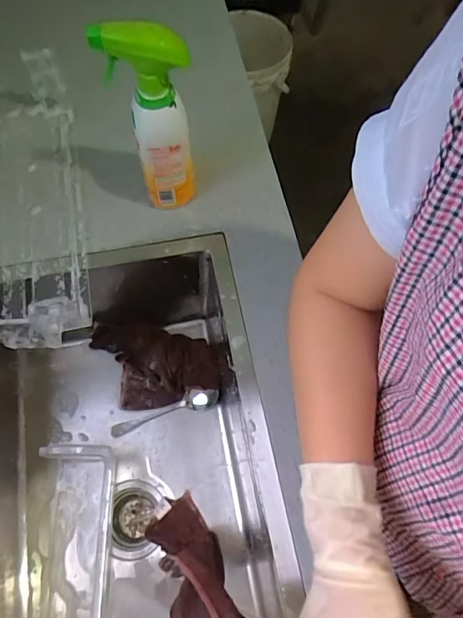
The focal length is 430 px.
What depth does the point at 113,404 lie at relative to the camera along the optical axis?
0.709 meters

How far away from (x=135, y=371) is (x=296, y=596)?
41.2cm

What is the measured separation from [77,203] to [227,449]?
43.4 cm

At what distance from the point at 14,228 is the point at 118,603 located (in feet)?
1.644

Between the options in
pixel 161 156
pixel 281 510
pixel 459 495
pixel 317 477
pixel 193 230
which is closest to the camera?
pixel 459 495

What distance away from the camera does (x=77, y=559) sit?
60.7 cm

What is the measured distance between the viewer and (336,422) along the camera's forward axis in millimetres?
364

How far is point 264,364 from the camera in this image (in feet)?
1.721

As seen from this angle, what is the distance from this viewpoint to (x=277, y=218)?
2.029 feet

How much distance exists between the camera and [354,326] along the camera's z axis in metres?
0.352

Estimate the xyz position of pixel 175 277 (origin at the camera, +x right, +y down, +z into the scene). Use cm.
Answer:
(-8.4, -4.5, 63.2)

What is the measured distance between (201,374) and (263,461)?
236mm

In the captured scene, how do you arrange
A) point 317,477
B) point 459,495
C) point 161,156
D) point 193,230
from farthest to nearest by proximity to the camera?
point 193,230 → point 161,156 → point 317,477 → point 459,495

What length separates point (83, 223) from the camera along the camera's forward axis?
59.6 cm

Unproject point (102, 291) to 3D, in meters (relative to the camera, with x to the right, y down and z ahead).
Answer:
(-0.193, -0.025, 0.635)

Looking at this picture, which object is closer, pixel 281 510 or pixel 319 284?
pixel 319 284

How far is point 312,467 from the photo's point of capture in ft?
1.060

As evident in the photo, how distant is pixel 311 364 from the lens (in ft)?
1.225

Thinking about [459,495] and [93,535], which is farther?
[93,535]

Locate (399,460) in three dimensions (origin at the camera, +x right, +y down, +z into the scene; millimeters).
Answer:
(126, 115, 329)

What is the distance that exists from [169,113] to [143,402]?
0.439m

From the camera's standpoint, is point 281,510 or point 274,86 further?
point 274,86

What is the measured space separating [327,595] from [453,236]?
24.0 cm
